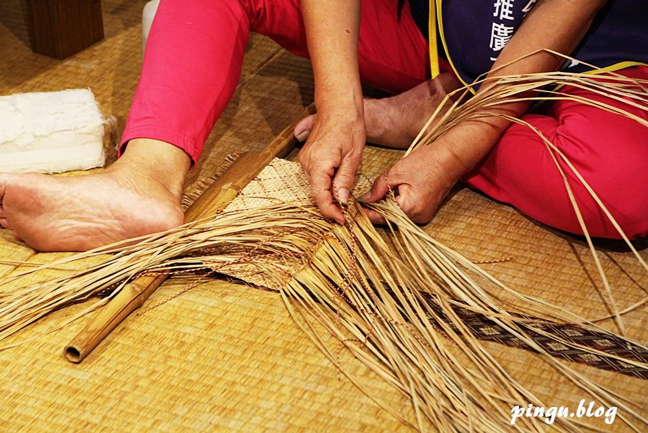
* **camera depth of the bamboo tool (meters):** 1.51
